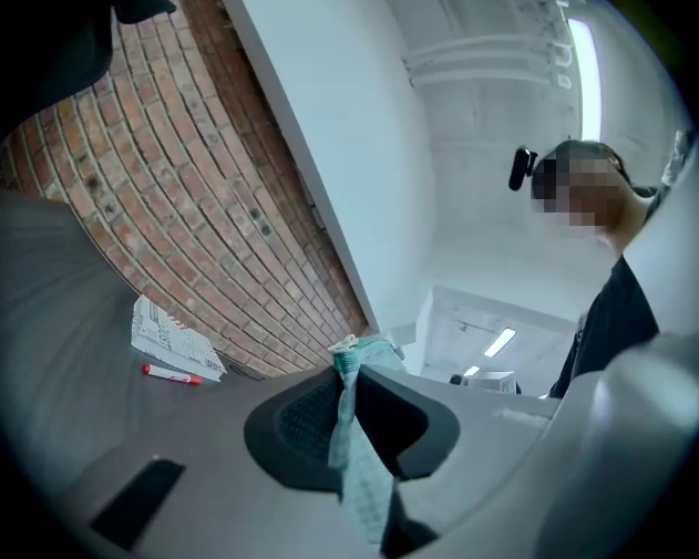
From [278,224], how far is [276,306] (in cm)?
34.3

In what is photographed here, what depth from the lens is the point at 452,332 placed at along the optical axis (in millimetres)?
3336

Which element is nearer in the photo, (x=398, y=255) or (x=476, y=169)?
(x=398, y=255)

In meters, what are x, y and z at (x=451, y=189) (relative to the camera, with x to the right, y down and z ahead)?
(1.207, -1.067, 1.685)

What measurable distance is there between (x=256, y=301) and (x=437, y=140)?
2168 millimetres

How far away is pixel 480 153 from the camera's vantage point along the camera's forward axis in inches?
47.12

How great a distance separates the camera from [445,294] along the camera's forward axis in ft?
5.312

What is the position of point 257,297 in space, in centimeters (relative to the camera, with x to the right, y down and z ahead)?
(-36.1, 6.9, 61.0)

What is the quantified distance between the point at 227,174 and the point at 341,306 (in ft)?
2.903

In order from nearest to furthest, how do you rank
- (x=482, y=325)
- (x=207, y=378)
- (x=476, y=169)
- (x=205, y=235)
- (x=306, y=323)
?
(x=207, y=378) < (x=205, y=235) < (x=306, y=323) < (x=476, y=169) < (x=482, y=325)

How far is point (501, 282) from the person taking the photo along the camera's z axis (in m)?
1.331

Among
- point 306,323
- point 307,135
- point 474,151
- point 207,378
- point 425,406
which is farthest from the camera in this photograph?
point 474,151

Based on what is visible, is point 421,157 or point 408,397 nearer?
point 408,397

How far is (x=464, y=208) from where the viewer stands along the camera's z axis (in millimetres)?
1744

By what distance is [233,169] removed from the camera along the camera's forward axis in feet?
1.409

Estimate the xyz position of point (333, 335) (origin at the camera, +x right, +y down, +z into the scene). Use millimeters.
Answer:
(-101, 371, 1065)

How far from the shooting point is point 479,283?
4.692ft

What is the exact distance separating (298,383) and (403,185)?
4.298 feet

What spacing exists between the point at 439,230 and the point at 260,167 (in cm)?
226.7

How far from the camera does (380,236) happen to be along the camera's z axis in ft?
3.173

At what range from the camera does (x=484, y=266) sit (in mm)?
1525

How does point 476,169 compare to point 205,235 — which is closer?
point 205,235

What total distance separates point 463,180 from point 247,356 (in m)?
2.412
